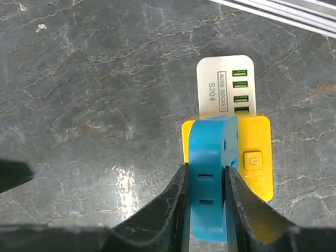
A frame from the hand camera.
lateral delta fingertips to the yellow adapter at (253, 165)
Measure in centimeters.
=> 3.1 cm right or so.
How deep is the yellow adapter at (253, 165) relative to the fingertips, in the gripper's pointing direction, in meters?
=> Close to 0.037 m.
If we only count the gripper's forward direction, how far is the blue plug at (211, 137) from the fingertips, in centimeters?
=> 1.2 cm along the approach axis.
